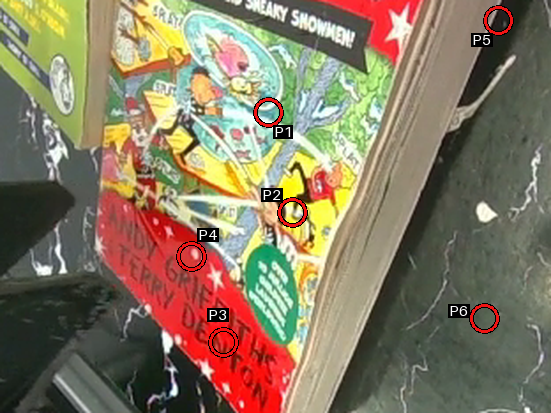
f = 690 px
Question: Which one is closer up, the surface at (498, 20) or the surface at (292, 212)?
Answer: The surface at (498, 20), by the look of it.

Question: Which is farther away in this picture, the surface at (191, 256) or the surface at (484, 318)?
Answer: The surface at (191, 256), it's more distant.

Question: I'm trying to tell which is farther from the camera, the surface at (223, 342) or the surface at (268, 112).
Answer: The farther one is the surface at (223, 342).

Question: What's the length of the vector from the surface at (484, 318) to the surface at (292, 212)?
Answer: roughly 65 millimetres

